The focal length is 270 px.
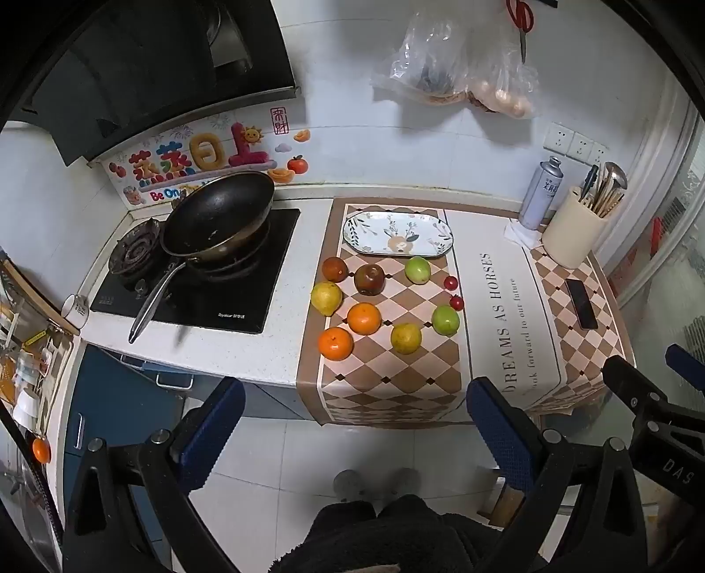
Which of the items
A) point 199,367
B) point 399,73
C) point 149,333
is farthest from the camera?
point 149,333

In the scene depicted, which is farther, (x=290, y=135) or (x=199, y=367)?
(x=290, y=135)

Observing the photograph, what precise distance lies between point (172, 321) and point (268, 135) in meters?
0.554

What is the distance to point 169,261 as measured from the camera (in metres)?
0.675

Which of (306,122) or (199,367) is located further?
(306,122)

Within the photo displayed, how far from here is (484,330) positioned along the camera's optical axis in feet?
1.710

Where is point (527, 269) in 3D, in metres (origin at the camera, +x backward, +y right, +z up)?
(-0.611, 0.463, 0.079)

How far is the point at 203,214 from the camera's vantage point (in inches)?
25.51

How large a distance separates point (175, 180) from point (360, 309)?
31.50 inches

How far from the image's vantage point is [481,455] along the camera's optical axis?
1.012m

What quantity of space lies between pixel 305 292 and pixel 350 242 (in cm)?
16.4

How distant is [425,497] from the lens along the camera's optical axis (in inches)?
36.51

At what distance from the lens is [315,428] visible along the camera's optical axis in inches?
44.95

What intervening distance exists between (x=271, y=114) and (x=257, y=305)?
0.498 metres

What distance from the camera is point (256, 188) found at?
0.632m

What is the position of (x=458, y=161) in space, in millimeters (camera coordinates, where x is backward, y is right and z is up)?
(-648, 295, 386)

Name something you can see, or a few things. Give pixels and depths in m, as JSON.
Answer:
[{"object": "dark round fruit", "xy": [335, 269], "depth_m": 0.571}, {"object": "utensil holder", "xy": [573, 229], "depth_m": 0.523}, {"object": "dark red apple", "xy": [369, 279], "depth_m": 0.544}, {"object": "gas stove", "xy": [198, 282], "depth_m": 0.618}, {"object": "spray can", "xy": [540, 194], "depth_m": 0.595}, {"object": "black pan", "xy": [219, 216], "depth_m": 0.659}]

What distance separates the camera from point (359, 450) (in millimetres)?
1072
